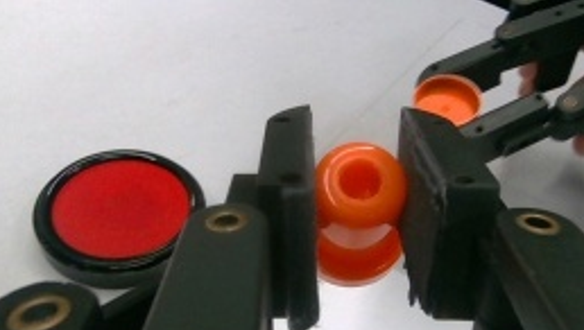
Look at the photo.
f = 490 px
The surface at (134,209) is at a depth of 21 centimeters.
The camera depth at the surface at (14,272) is 20 centimeters.
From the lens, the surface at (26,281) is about 19 centimeters away.
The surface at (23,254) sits 20 centimeters from the camera.
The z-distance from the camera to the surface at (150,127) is 27 centimeters.
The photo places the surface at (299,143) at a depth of 9 centimeters.
